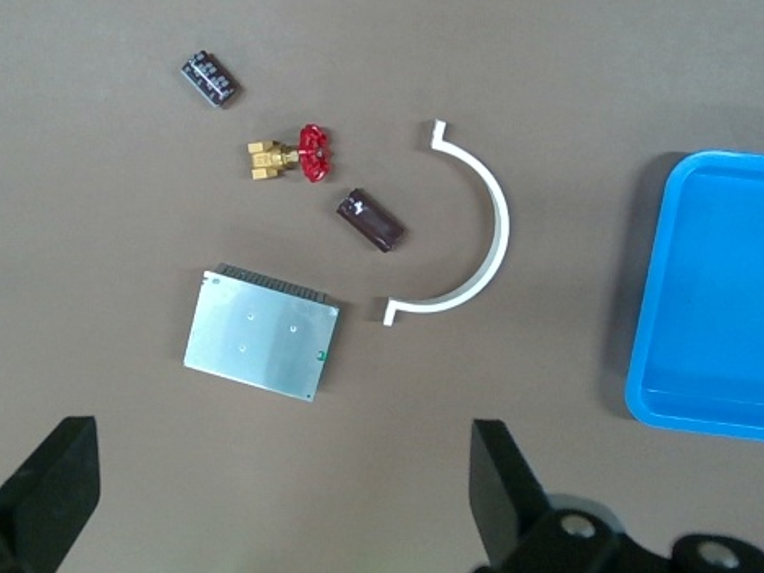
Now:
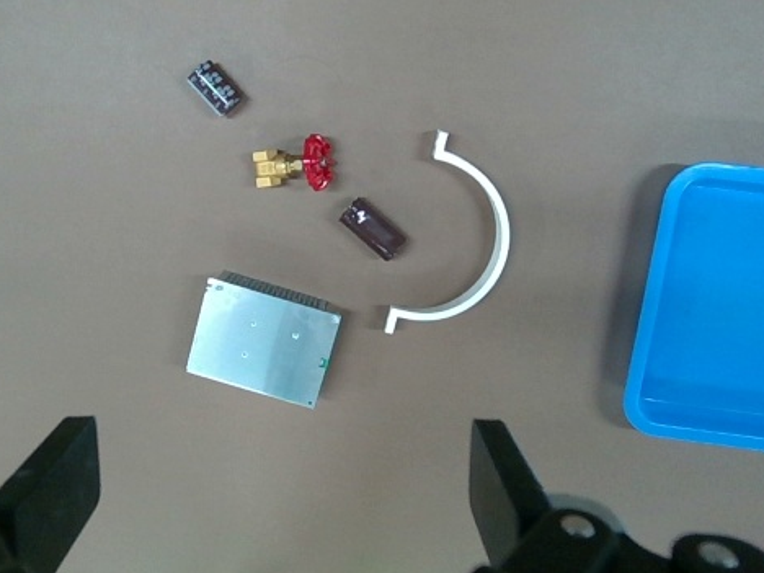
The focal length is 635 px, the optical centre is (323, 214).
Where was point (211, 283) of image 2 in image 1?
[207, 276]
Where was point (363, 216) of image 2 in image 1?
[360, 207]
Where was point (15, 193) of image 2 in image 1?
[9, 187]
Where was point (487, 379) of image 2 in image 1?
[487, 371]
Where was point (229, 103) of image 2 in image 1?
[223, 94]
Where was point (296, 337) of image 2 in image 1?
[294, 330]
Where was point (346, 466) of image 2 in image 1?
[346, 459]
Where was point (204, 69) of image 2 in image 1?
[198, 59]
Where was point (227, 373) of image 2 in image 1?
[225, 366]
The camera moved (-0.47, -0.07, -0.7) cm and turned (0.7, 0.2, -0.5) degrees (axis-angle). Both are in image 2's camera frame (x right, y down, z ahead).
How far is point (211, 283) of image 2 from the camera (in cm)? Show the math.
Same point in image 1: (207, 276)
Lens distortion: small
Without the rotation = (207, 276) rotated by (-0.7, -0.2, 0.5) degrees = (204, 283)
Disparity in x = 204 - 211 = -7 px, too small to triangulate
Depth ≈ 59.6 cm
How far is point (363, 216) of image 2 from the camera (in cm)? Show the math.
Same point in image 1: (360, 207)
Lens distortion: small
Without the rotation = (360, 207) rotated by (-0.7, -0.2, 0.5) degrees = (358, 215)
Disparity in x = 358 - 363 = -5 px, too small to triangulate
Depth ≈ 59.3 cm
